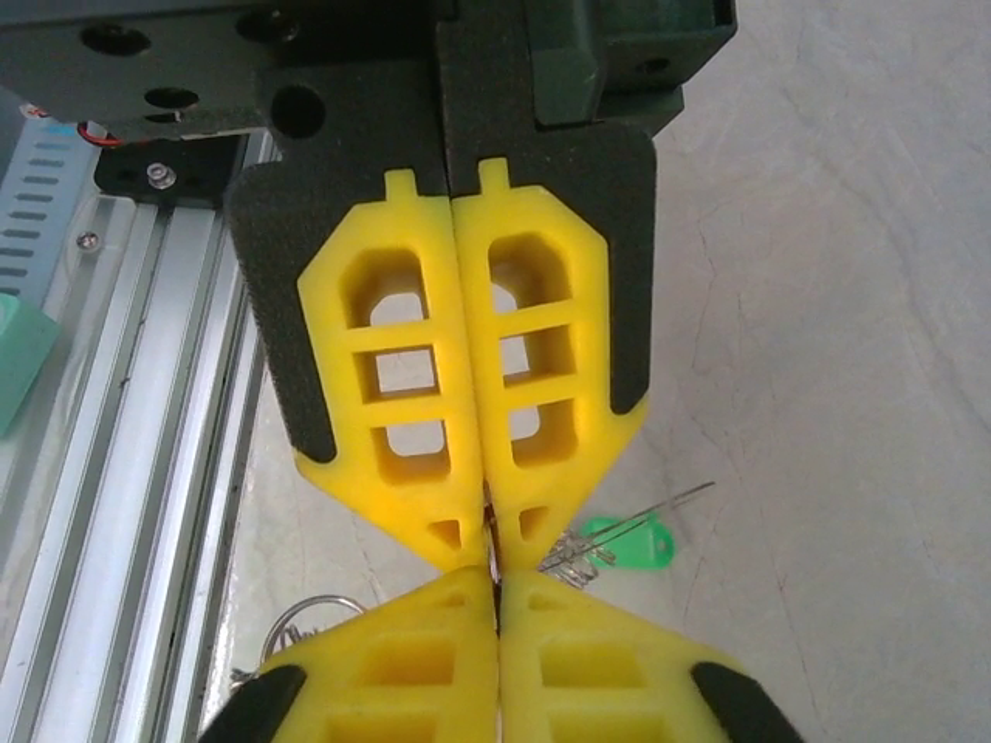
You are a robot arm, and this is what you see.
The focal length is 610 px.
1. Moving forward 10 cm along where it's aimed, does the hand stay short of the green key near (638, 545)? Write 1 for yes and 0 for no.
1
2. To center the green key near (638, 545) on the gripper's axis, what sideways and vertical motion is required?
6.8 cm to the right / 12.6 cm down
